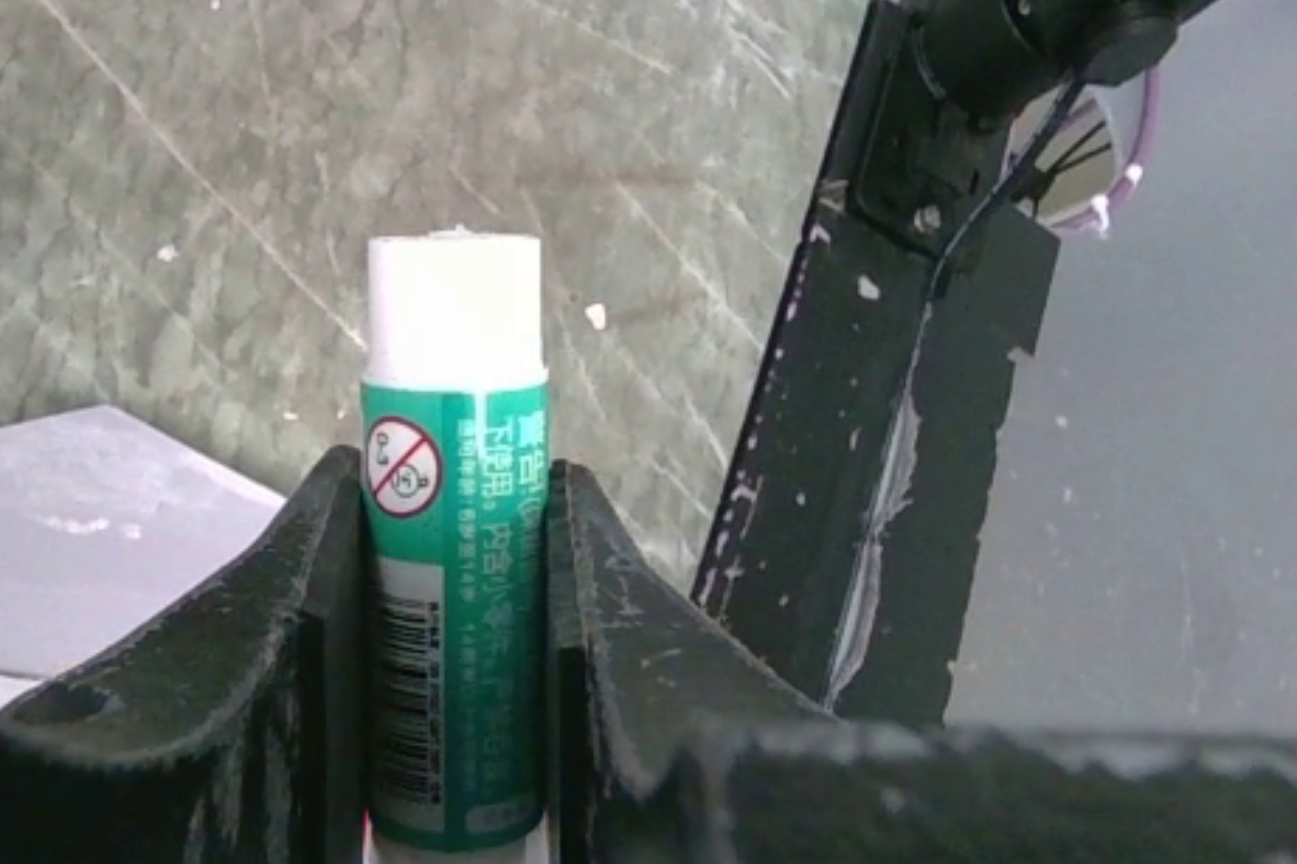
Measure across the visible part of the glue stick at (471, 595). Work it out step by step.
Physical size: about 1.4 cm
Opposite edges: (372, 595), (541, 595)
Size in pixels = 541 - 372 = 169 px
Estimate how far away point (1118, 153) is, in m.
0.601
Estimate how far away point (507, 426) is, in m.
0.118
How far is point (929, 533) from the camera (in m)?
0.500
